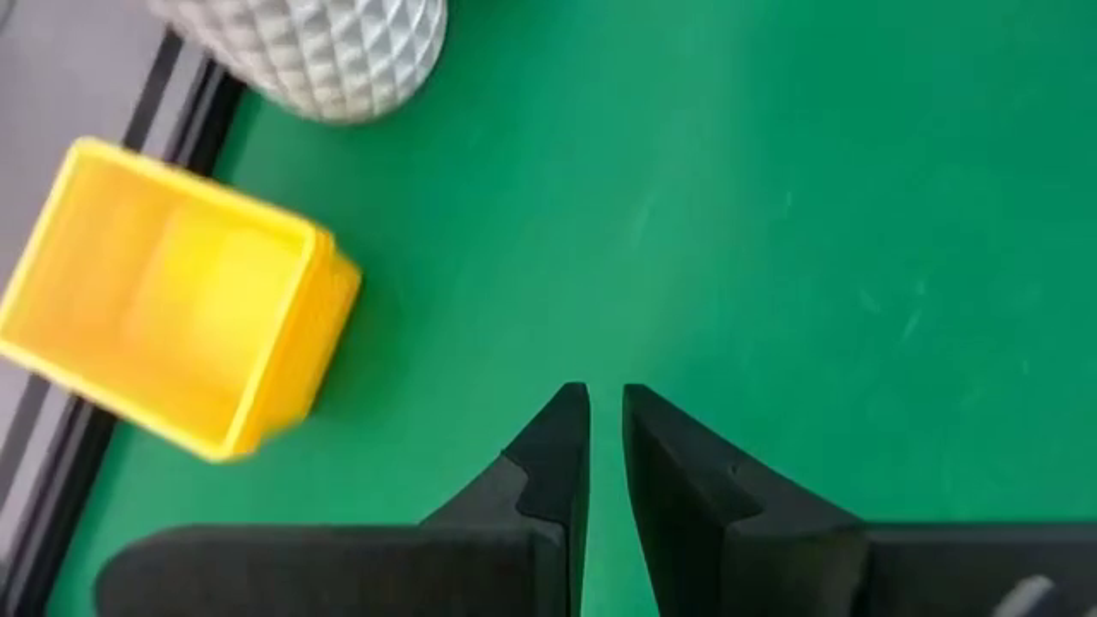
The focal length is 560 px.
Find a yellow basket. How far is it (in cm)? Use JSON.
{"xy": [180, 293], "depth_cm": 32.6}
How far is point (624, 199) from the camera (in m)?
0.297
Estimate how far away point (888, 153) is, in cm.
27.3
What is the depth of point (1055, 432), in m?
0.244
